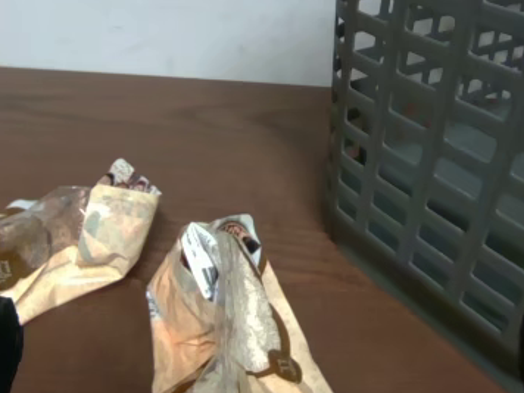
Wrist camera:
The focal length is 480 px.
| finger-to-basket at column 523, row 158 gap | 17.6 cm |
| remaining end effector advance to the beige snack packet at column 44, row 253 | 17.2 cm |
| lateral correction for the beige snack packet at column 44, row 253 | Left |
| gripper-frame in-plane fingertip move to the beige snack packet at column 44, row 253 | Left by 12.7 cm / down by 11.5 cm |
